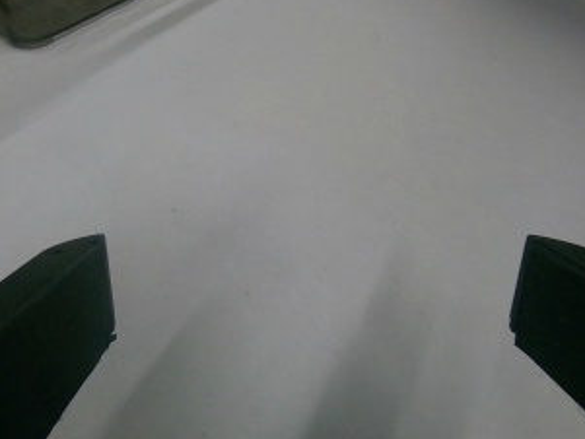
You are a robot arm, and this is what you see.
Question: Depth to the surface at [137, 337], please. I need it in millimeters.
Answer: It's 118 millimeters away.

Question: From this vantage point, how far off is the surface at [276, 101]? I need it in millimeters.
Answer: 193 millimeters, roughly.

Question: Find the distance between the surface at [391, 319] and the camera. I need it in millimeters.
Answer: The camera is 139 millimeters from the surface at [391, 319].

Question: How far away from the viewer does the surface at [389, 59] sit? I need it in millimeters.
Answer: About 234 millimeters.

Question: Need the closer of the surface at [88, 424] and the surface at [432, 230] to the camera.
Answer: The surface at [88, 424] is in front.

